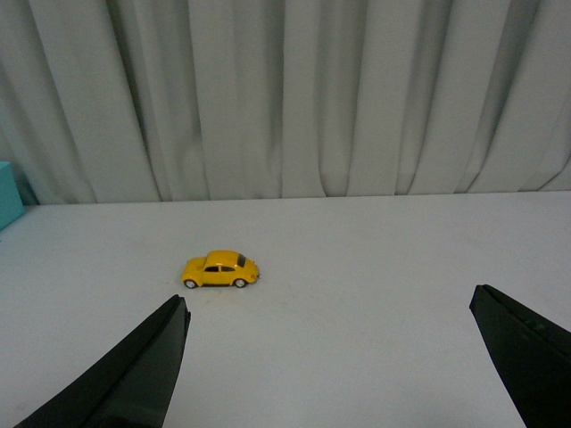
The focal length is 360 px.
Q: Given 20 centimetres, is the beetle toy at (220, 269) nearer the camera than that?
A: No.
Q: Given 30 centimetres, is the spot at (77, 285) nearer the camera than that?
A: No.
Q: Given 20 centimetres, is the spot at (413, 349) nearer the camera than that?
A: No.
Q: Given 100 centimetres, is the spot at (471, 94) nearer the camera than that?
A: Yes.
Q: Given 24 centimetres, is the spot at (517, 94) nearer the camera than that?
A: No.
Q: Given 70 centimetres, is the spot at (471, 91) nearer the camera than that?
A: Yes.
